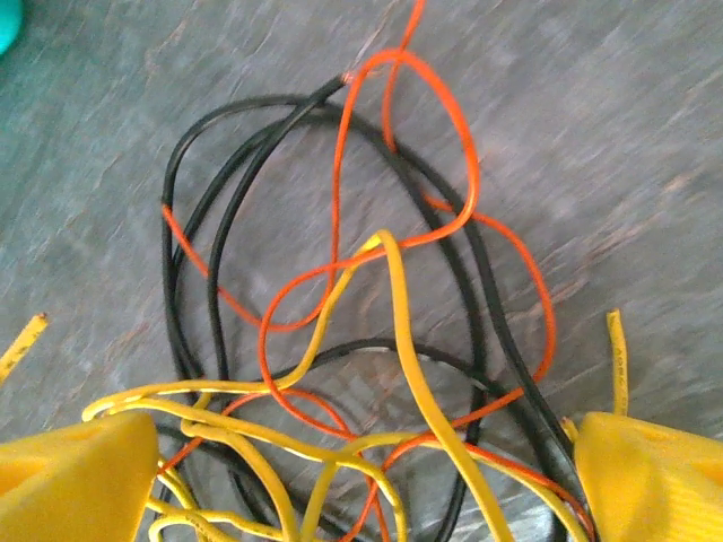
**What's the z-distance of pixel (x=381, y=300) from the camera?
1: 107.4 centimeters
2: 12.8 centimeters
3: 52.9 centimeters
4: 26.0 centimeters**
2

**Which has more distance from the camera: pixel (x=103, y=232) or pixel (x=643, y=28)?
1: pixel (x=103, y=232)
2: pixel (x=643, y=28)**
1

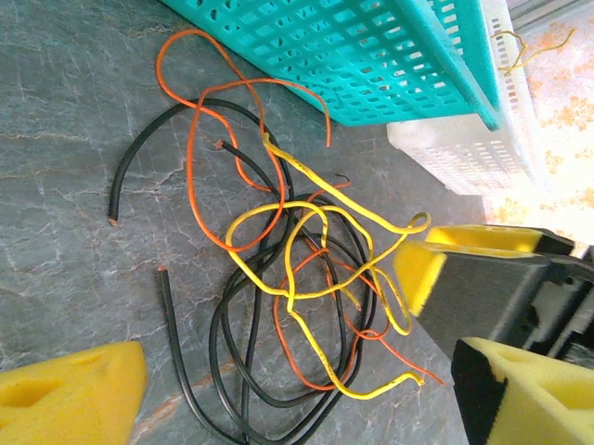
**What's the z-distance of pixel (x=534, y=385) from the camera?
1: 55.2 centimeters
2: 27.3 centimeters
3: 13.5 centimeters
4: 6.7 centimeters**
4

**Which has more distance from the camera: pixel (x=196, y=180) or pixel (x=84, y=347)?
1: pixel (x=196, y=180)
2: pixel (x=84, y=347)**
1

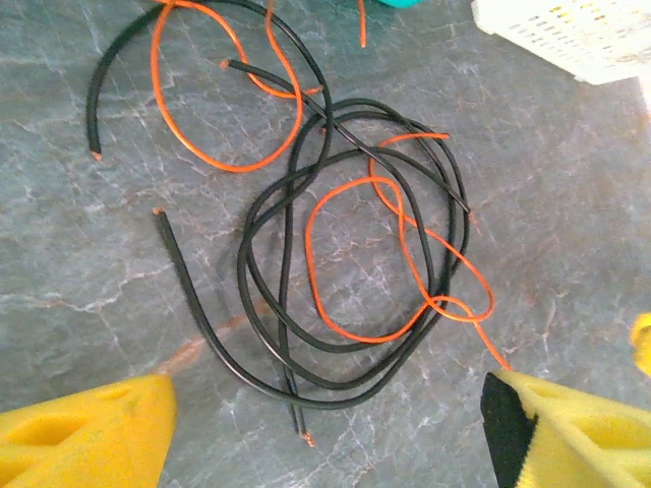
**What's the z-distance of pixel (x=50, y=471) from the camera?
1: 8.8 centimeters
2: 13.6 centimeters
3: 5.7 centimeters**
3

**Which has more distance from the camera: pixel (x=628, y=29) or pixel (x=403, y=79)?
1: pixel (x=628, y=29)
2: pixel (x=403, y=79)**
1

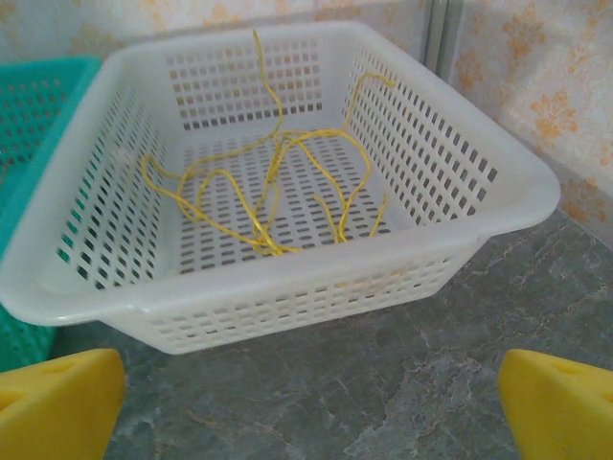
**What's the z-distance of pixel (x=403, y=116) from the camera?
1: 31.2 centimeters
2: 6.5 centimeters
3: 3.0 centimeters
4: 14.2 centimeters**
1

**Which has more distance from the camera: pixel (x=59, y=379) or pixel (x=357, y=115)?
1: pixel (x=357, y=115)
2: pixel (x=59, y=379)**
1

